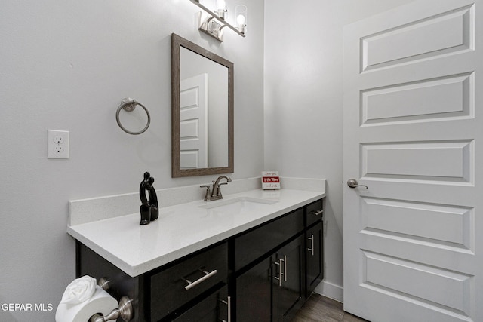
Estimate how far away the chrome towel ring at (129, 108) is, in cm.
116.3
